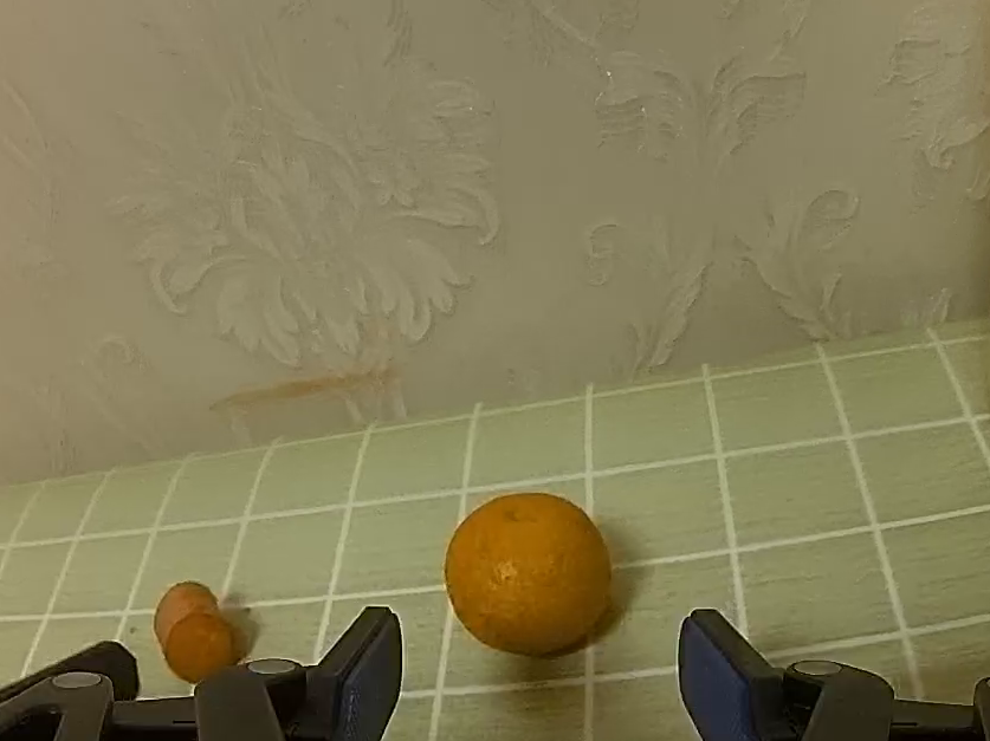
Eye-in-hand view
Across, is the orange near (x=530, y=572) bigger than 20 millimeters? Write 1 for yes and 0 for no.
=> 1
